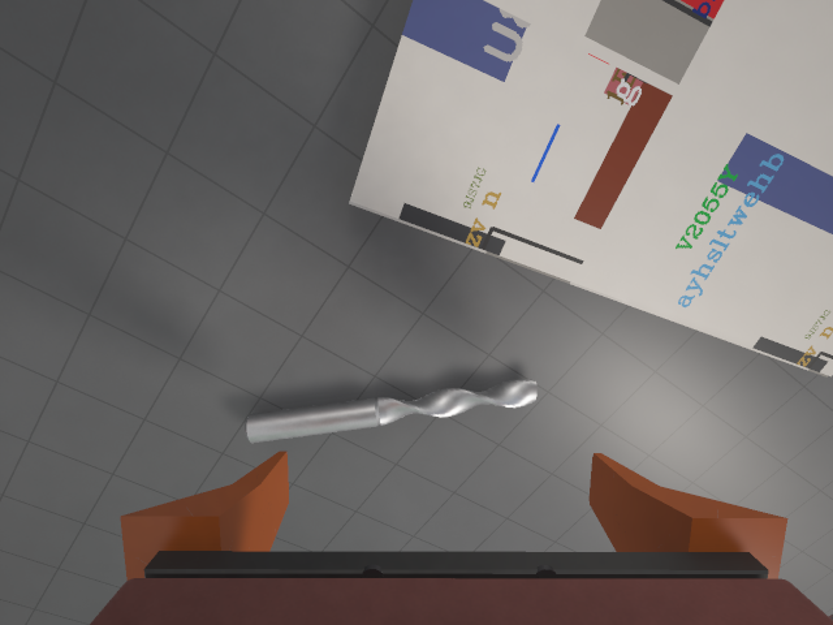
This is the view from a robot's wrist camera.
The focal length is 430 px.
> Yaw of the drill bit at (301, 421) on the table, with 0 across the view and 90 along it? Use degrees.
6 degrees.
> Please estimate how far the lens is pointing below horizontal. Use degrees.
66 degrees.
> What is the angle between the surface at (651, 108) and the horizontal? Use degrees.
0 degrees.
